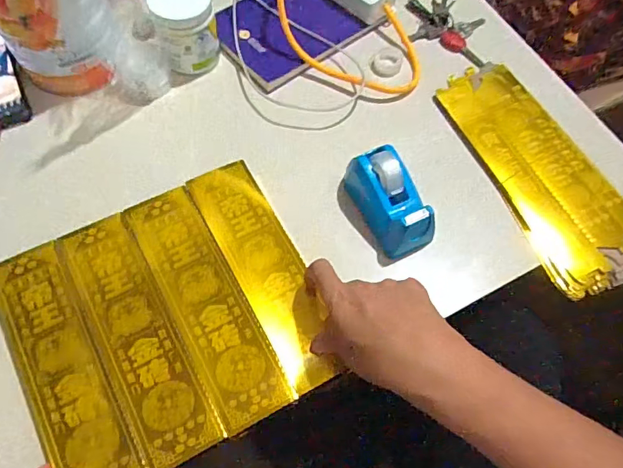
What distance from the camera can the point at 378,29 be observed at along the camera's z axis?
2.099 ft

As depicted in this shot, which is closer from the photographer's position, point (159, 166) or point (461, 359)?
point (461, 359)

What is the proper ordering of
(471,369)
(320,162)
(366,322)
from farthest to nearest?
(320,162) → (366,322) → (471,369)

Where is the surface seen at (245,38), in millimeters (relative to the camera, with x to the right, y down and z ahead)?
(-85, -253, 632)

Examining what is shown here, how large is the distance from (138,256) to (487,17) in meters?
0.572

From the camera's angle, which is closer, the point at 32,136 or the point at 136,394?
the point at 136,394

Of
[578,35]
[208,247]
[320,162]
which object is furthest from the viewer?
[578,35]

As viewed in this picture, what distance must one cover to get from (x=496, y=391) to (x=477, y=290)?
20.5 centimetres

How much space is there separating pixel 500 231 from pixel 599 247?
10.4 centimetres

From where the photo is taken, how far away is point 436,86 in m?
0.604

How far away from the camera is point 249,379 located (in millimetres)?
400

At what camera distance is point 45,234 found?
515 millimetres

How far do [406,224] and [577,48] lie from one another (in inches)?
29.51

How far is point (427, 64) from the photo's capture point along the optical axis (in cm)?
62.3

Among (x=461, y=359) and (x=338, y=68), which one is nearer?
(x=461, y=359)

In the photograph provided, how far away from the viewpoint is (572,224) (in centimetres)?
50.3

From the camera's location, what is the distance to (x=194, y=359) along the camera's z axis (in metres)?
0.408

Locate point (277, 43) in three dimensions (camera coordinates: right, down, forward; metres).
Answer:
(-0.044, -0.245, 0.629)

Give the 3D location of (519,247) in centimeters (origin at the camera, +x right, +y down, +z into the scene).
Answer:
(22.7, 1.5, 49.9)

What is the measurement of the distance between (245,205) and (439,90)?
30.0 centimetres

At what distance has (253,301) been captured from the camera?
43.7cm

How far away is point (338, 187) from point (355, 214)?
4.0 centimetres

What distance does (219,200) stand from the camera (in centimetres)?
48.5
